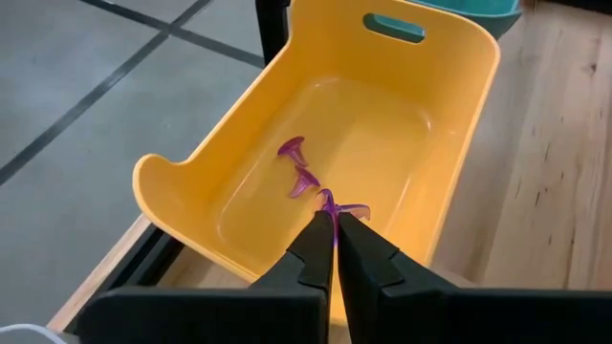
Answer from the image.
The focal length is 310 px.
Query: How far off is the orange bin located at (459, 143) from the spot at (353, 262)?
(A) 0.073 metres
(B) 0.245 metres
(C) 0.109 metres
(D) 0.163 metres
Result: C
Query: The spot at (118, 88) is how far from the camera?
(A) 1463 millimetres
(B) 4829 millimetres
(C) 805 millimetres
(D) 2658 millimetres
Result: A
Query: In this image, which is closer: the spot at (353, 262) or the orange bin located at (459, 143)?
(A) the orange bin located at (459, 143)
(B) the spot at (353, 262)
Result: B
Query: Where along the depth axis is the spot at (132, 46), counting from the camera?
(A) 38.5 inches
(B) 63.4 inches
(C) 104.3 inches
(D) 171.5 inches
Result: B
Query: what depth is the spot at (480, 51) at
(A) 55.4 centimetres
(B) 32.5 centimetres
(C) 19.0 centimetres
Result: C
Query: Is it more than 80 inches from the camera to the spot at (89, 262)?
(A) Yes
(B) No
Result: B
